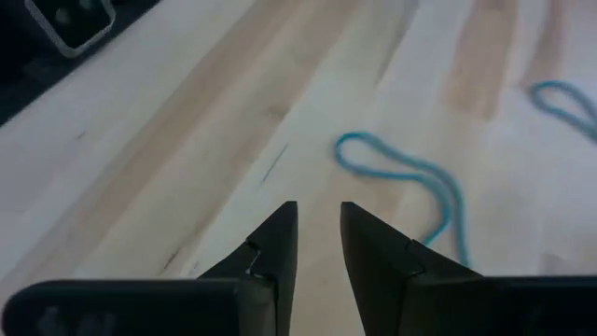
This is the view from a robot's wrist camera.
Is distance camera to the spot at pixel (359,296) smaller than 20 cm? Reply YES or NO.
YES
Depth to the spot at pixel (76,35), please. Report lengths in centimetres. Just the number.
19.4
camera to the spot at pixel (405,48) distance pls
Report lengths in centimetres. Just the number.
25.0
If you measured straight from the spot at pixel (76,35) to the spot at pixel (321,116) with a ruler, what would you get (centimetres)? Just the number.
16.8
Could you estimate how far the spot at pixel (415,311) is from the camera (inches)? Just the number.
2.3
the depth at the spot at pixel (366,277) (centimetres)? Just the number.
8.2
